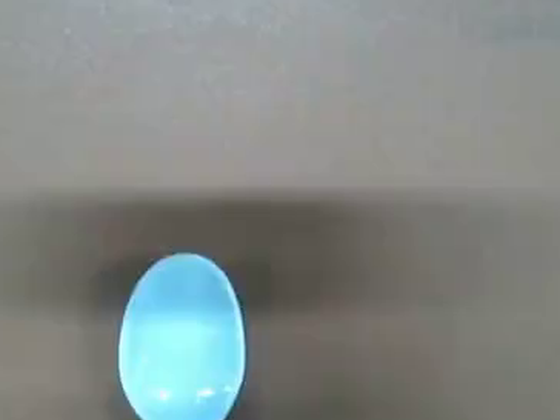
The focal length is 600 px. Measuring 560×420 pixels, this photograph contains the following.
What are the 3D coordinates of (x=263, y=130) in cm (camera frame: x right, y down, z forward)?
(-0.4, -1.9, 14.8)

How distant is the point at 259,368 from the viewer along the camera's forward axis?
15.7cm

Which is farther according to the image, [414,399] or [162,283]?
[414,399]

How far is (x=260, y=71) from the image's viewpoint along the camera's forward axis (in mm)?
146

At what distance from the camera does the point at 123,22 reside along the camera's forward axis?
14.2cm

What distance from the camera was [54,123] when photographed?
0.145 m

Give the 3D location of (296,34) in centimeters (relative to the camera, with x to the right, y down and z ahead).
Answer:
(0.3, -4.1, 14.6)

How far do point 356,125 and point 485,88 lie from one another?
0.104ft

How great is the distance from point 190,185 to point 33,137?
4.0 centimetres

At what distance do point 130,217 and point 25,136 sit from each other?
32 millimetres

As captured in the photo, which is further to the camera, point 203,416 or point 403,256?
point 403,256

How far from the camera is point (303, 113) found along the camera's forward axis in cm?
14.9

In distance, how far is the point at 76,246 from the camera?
15.0 centimetres

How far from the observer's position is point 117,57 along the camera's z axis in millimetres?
144

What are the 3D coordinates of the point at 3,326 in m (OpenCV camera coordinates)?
(-0.074, 0.031, 0.152)

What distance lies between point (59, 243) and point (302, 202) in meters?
0.063

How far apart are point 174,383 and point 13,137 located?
0.073 m

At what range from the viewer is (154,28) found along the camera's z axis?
0.470 ft

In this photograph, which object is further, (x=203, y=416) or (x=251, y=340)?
(x=251, y=340)

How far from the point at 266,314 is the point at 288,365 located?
0.016 m

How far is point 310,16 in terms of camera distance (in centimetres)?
14.5
